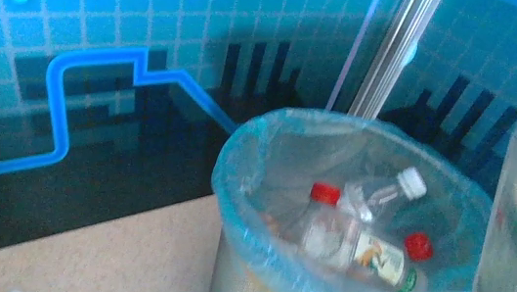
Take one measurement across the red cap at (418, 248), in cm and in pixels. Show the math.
Physical size ≈ 2.9 cm
Edges: (414, 234), (423, 260)
Size in pixels = √((423 - 414)² + (260 - 234)²) = 28 px
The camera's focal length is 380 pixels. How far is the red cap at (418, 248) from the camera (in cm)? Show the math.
Distance from the camera = focal length · physical size / size in pixels = 380 · 2.9 / 28 = 39.4 cm
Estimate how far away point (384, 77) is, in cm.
66.8
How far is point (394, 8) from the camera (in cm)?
60.6
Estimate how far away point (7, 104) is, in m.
0.42
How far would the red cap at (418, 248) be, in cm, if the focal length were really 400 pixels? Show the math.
Distance from the camera = focal length · physical size / size in pixels = 400 · 2.9 / 28 = 41.4 cm
